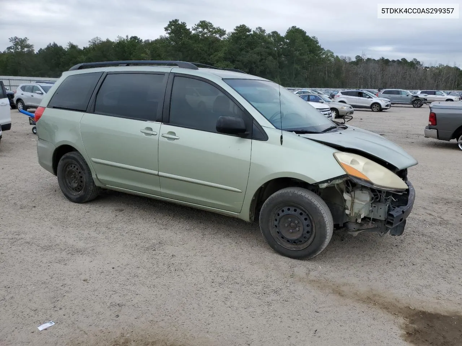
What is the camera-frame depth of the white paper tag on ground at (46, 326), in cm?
299.4
